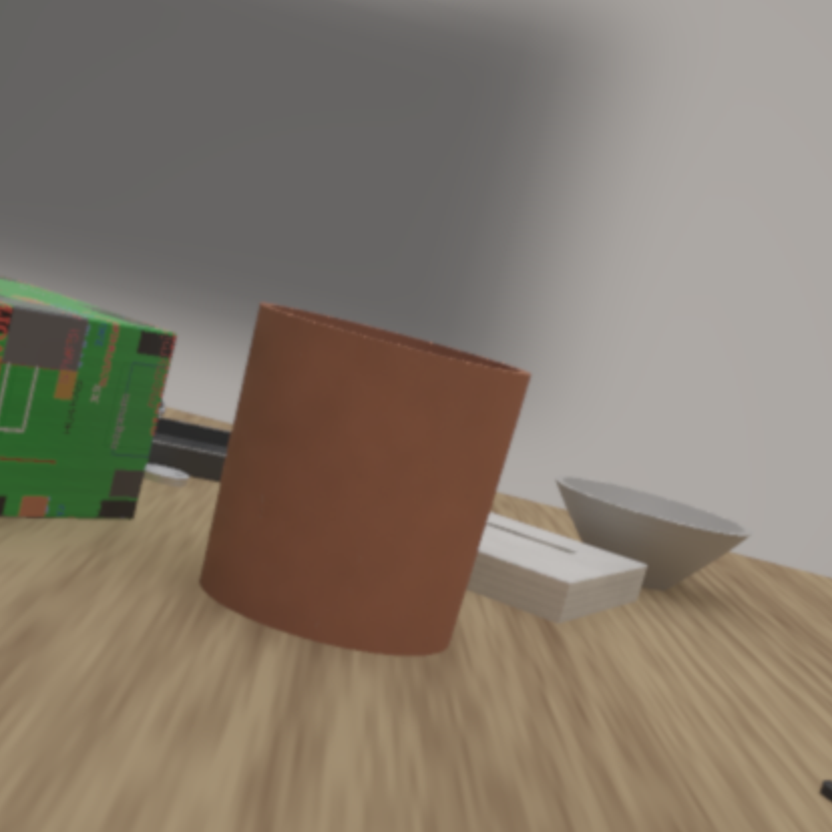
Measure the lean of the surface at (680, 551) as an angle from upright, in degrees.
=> 39
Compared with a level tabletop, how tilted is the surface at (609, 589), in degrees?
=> 90
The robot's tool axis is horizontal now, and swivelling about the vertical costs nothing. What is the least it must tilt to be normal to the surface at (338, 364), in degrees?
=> 1
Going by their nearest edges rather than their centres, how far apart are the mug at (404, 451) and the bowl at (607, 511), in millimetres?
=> 134
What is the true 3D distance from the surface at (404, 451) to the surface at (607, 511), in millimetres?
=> 241
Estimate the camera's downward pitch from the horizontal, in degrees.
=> 5
